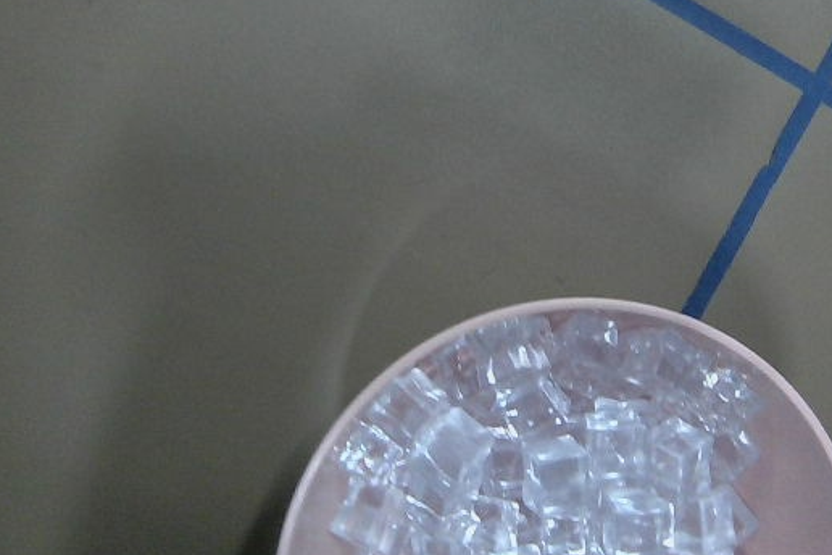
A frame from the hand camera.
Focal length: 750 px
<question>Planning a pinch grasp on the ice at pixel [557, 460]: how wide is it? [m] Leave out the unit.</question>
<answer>0.023</answer>
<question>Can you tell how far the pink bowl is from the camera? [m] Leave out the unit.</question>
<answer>0.282</answer>
